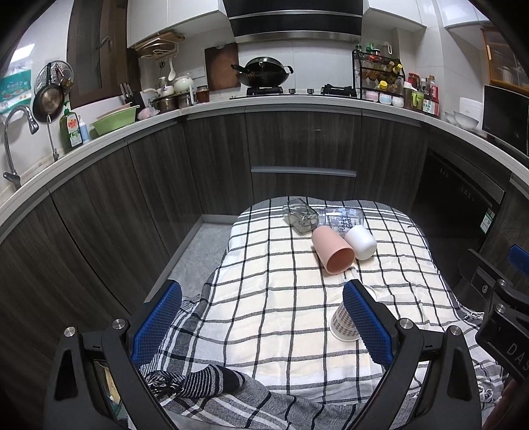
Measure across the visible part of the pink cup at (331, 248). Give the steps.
Actual size ≈ 6.6 cm
Opposite edges: (318, 255), (345, 241)
Size in pixels = √((345 − 318)² + (255 − 241)²) = 30 px
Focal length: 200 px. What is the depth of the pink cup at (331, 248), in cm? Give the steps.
Depth = focal length × actual size / size in pixels = 200 × 6.6 / 30 = 44.0 cm
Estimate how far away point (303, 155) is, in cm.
101.3
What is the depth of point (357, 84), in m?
1.097
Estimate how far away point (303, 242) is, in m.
0.519
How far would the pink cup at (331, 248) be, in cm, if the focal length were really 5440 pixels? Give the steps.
Depth = focal length × actual size / size in pixels = 5440 × 6.6 / 30 = 1196.8 cm
